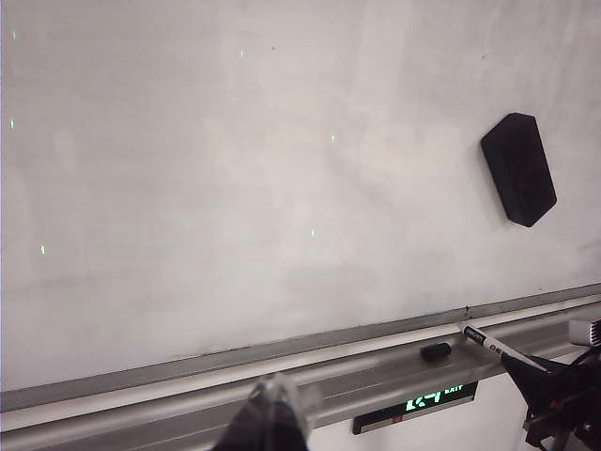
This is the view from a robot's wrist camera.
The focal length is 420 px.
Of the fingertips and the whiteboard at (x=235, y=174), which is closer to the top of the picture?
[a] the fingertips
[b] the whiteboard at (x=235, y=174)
[b]
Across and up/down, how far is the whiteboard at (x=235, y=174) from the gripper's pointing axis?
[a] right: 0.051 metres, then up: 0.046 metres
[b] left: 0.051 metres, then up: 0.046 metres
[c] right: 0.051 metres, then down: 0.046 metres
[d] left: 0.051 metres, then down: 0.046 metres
[d]
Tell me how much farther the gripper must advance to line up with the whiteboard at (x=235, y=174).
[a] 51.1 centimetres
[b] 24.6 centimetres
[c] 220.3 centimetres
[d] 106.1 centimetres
[b]
